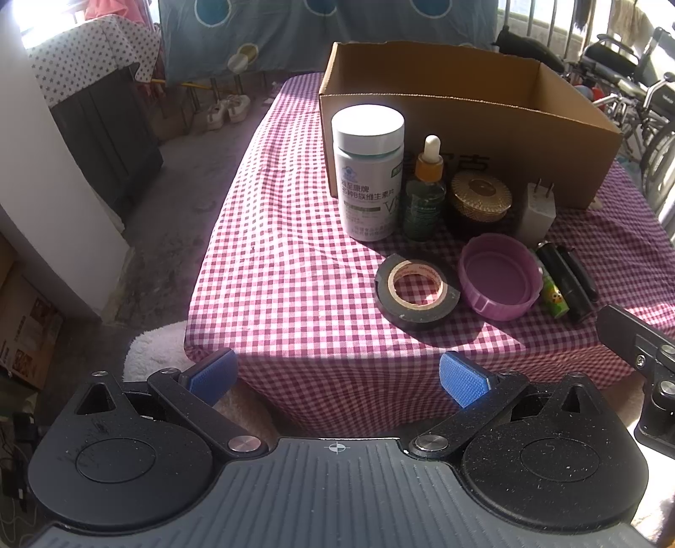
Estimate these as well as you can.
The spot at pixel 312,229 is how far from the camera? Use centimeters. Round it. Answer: approx. 29 cm
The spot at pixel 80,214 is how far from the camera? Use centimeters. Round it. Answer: approx. 67 cm
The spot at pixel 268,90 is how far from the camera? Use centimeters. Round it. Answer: approx. 148 cm
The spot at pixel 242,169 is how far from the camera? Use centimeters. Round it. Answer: approx. 36 cm
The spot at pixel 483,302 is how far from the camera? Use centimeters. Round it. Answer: approx. 21 cm
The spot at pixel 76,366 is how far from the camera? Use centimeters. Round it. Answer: approx. 69 cm
